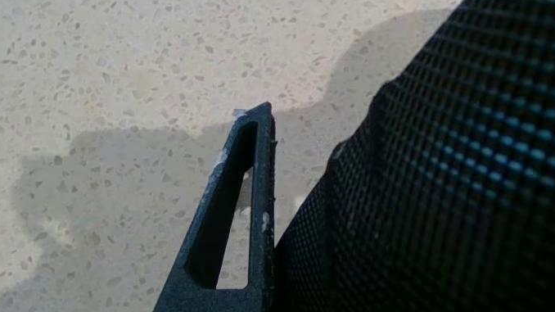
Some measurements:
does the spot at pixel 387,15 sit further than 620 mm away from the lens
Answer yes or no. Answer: no
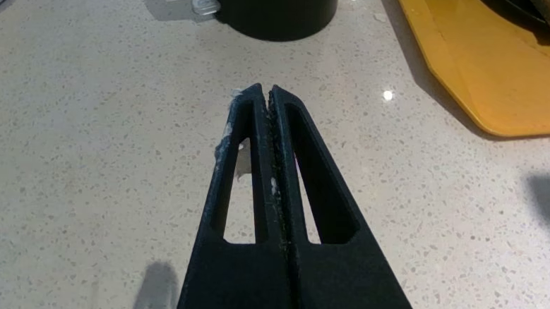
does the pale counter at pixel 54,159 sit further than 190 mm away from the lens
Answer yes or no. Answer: yes
